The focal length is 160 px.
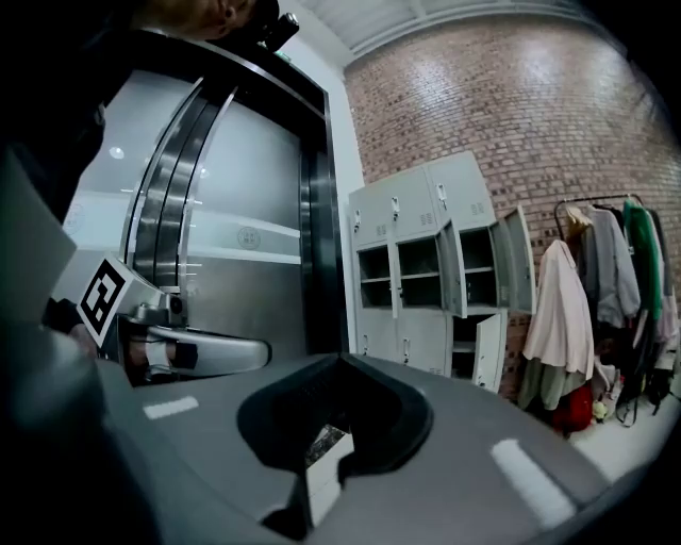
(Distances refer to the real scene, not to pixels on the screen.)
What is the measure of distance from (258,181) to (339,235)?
634 millimetres

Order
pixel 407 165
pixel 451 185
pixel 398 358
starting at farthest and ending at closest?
pixel 407 165, pixel 398 358, pixel 451 185

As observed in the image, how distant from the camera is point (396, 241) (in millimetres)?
942

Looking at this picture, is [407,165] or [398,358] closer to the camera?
[398,358]

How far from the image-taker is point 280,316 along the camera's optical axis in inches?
35.75

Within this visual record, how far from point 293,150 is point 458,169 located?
1.18 m

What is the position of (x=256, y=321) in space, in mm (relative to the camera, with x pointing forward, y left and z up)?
(796, 463, -273)

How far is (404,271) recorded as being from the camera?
39.93 inches

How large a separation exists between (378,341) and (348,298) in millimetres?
345

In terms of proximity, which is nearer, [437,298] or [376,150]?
[437,298]

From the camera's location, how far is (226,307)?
68.3 cm

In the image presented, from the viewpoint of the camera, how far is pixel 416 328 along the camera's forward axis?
2.815ft

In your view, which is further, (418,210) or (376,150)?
(376,150)

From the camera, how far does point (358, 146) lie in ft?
5.01

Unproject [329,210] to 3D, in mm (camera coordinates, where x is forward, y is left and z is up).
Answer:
(1027, 85, 411)

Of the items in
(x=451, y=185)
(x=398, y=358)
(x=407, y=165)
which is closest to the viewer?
(x=451, y=185)

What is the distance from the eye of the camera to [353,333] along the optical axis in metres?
1.07

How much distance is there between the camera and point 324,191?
106.5cm

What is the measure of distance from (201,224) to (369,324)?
1124 mm

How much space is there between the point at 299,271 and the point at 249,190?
603mm

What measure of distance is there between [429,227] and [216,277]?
114.8cm

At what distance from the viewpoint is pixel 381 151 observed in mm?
1380

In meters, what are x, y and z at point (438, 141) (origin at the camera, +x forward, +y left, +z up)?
(1.064, -0.860, 1.163)
